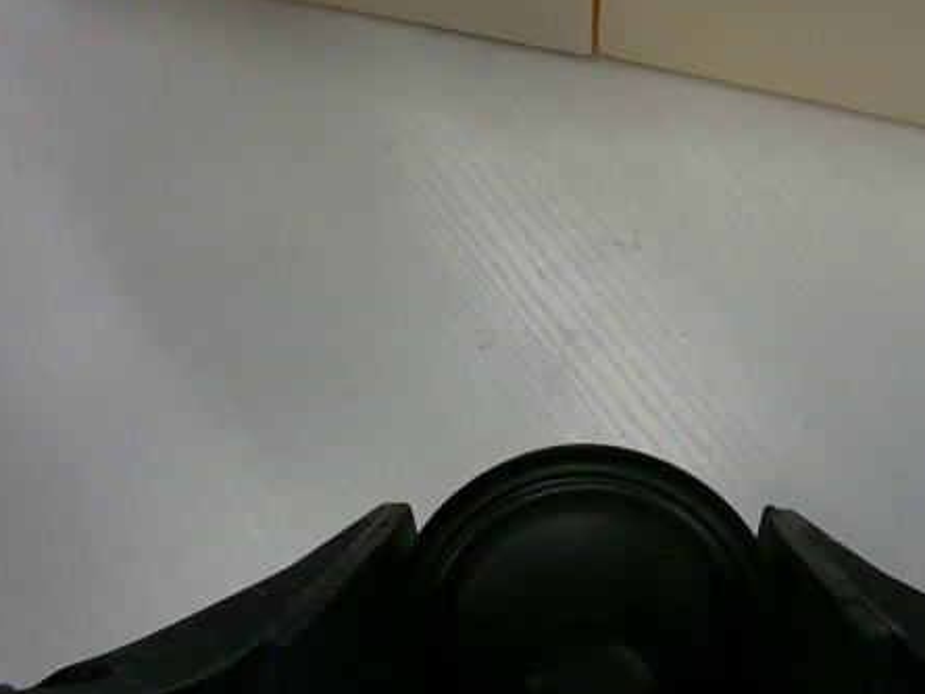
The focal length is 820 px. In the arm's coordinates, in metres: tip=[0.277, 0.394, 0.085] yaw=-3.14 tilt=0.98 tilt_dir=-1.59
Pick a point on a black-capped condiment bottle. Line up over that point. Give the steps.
Black-capped condiment bottle: at (592, 653)
Going straight down, the gripper lands at: (584, 524)
Error right in the image ≈ 0.001 m
Error up in the image ≈ -0.016 m
Image right, in the arm's axes = (cos(yaw), sin(yaw)) = (cos(-3.14), sin(-3.14)) = (-1.000, -0.002)
Image up, in the arm's axes = (-sin(yaw), cos(yaw)) = (0.002, -1.000)
Move = error right × image right + error up × image up = 0.001 × (-1.000, -0.002) + (-0.016) × (0.002, -1.000) = (-0.001, 0.016) m
New position = tip + move = (0.277, 0.394) + (-0.001, 0.016) = (0.276, 0.410) m
Distance to move = √((-0.001)² + 0.016²) = 0.016 m
Already lined up (within 0.02 m)? 0.016 < 0.02, so yes
